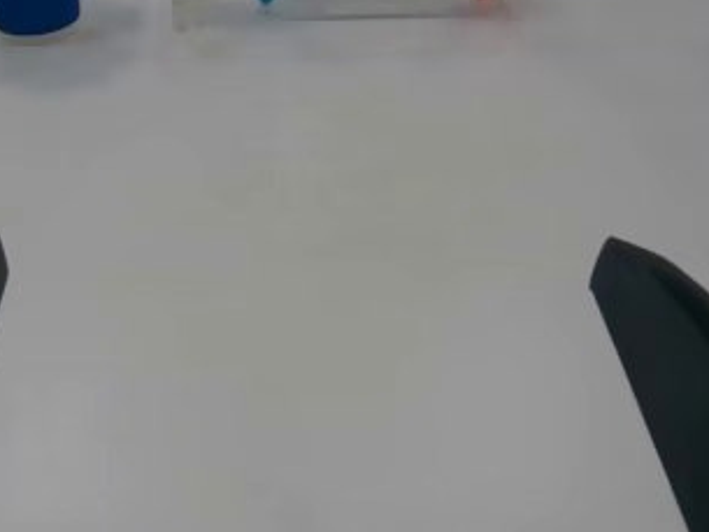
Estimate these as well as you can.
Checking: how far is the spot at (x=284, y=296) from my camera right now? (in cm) It's 31.9 cm away.
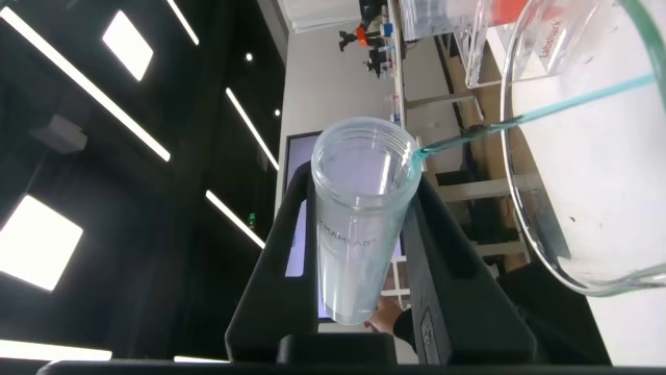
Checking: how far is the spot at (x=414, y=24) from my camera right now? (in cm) It's 25.5 cm away.
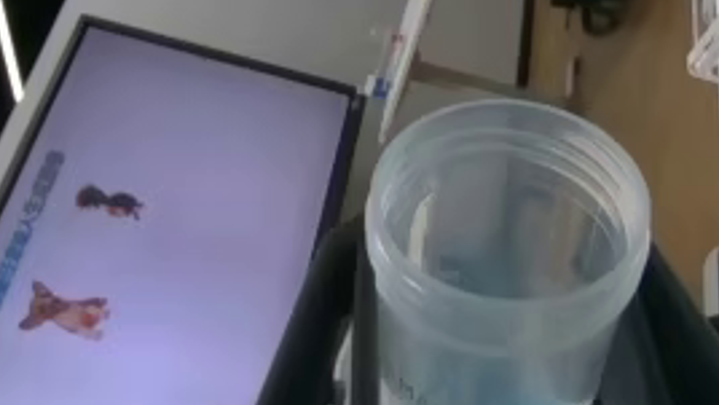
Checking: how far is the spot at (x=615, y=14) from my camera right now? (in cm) It's 308.2 cm away.
